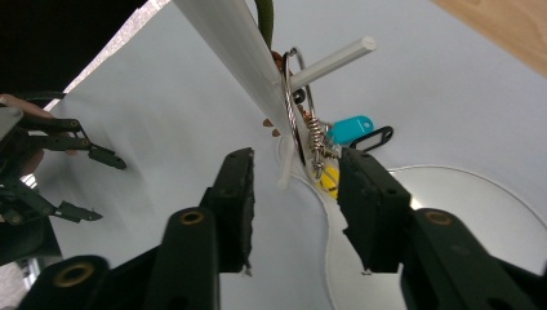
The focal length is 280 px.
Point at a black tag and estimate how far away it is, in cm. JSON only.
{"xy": [374, 137], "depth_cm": 26.4}
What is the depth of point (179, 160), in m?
0.323
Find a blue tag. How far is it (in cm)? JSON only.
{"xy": [350, 128], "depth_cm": 26.0}
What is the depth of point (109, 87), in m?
0.386
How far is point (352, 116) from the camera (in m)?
0.276
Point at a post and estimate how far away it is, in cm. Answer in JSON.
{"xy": [239, 58], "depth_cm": 11.3}
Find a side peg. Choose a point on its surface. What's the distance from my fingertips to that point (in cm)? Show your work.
Where the fingertips would meet: pixel (295, 171), depth ≈ 11.2 cm
Side peg: pixel (332, 61), depth ≈ 12.5 cm
Ahead = object depth − fingertip depth = 12.5 − 11.2 = 1.3 cm
Right of the fingertips ≈ 1.8 cm
Down from the fingertips ≈ -4.8 cm
Straight-line distance = √(ahead² + right² + down²) = √(1.3² + 1.8² + (-4.8)²) = 5.3 cm
